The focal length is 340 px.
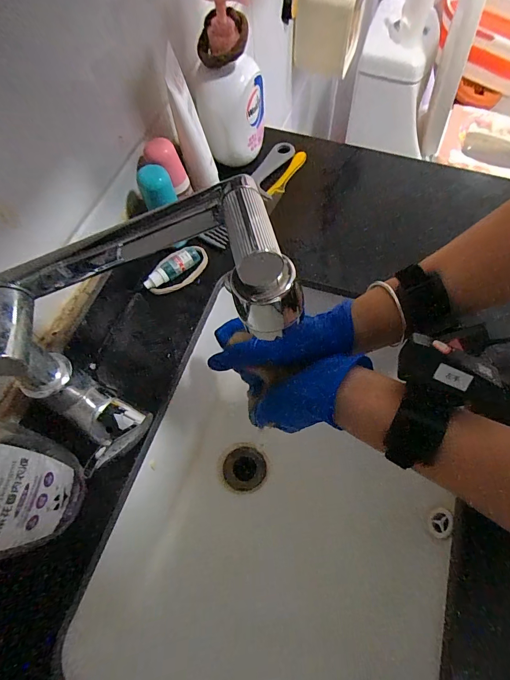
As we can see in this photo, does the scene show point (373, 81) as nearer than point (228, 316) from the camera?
No

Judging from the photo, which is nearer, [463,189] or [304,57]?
[463,189]

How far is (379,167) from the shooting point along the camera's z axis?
51.3 cm

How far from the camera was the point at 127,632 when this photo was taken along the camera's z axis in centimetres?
31.0

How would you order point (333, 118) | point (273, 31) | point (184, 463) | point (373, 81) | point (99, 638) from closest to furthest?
point (99, 638) → point (184, 463) → point (273, 31) → point (373, 81) → point (333, 118)

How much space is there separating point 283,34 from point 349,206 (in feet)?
1.545

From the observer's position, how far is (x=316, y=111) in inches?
50.19

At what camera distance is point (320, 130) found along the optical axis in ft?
4.444

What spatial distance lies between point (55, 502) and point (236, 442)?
24.5cm

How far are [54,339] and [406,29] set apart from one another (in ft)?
3.854

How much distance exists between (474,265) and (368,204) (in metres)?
0.262

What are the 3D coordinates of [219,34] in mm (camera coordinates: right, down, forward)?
(-33, -321, 406)

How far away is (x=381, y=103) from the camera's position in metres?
0.992

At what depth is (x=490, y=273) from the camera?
290 mm

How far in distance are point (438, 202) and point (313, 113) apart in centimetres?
98.2

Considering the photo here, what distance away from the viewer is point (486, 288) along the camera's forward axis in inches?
11.50

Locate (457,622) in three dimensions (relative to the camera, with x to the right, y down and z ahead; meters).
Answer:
(0.192, 0.268, 0.277)

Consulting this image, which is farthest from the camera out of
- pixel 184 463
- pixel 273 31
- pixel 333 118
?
pixel 333 118

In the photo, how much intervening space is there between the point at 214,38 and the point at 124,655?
2.038 ft

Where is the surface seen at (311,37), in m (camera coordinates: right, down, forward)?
(0.124, -0.610, 0.757)

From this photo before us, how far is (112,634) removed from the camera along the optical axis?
305 mm

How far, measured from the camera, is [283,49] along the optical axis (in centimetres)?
78.0

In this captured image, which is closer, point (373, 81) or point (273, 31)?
point (273, 31)
